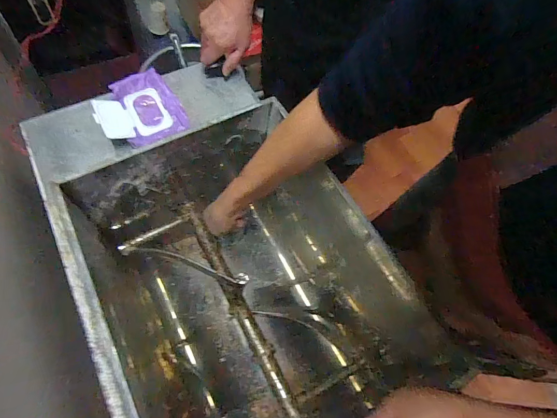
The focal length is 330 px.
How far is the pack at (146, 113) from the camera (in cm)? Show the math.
Edge pixels: (100, 128), (176, 96)
Actual size ≈ 14.5 cm
Size in pixels = √((176 - 100)² + (128 - 96)²) = 82 px
Distance = focal length · actual size / size in pixels = 330 · 14.5 / 82 = 58.4 cm
